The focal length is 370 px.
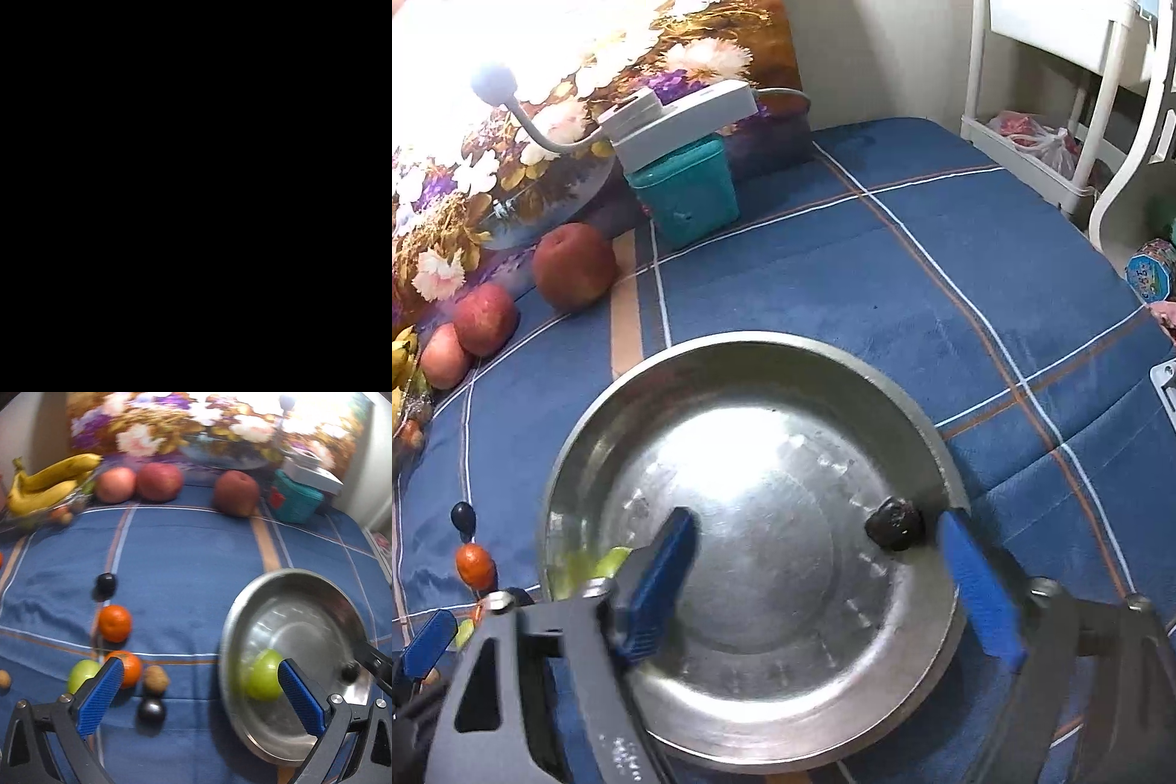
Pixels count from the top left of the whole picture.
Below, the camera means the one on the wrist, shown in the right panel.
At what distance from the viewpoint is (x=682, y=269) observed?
0.944 feet

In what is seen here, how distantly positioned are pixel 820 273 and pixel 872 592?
21.3 cm

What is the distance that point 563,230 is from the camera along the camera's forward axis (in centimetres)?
25.8

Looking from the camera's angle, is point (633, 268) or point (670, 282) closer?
point (670, 282)

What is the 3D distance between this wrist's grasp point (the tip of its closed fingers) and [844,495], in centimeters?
6.8

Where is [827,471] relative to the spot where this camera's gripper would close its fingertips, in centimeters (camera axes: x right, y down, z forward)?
(1.0, -0.1, 7.2)

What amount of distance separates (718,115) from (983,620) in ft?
1.081

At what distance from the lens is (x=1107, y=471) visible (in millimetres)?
162

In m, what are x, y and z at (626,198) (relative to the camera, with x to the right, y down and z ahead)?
(-0.163, -0.197, 0.316)

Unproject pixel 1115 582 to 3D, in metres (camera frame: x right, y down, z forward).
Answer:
(0.194, 0.111, 0.130)

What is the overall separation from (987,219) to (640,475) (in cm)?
34.4

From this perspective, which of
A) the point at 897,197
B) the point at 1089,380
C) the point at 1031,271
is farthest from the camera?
the point at 897,197

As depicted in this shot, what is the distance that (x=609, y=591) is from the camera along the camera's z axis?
0.070 metres

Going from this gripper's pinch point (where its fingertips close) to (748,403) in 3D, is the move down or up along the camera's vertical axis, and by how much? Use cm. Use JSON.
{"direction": "up", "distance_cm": 3.8}

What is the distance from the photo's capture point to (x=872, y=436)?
0.190m

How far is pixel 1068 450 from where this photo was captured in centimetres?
17.4

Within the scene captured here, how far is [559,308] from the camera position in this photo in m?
0.287

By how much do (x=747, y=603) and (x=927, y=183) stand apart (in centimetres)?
38.0

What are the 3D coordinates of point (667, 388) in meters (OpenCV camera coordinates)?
(-0.070, -0.003, 0.216)

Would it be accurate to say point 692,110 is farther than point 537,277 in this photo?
No

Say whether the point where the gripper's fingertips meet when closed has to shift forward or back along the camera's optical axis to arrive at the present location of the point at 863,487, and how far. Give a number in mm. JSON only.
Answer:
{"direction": "forward", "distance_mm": 63}

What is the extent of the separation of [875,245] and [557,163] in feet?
1.018

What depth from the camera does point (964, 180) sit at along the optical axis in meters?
0.304

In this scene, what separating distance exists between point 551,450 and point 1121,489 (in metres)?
0.390

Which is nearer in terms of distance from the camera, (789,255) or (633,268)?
(789,255)

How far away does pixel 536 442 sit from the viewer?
238mm

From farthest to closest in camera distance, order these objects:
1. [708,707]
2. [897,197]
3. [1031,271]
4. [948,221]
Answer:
1. [897,197]
2. [948,221]
3. [1031,271]
4. [708,707]
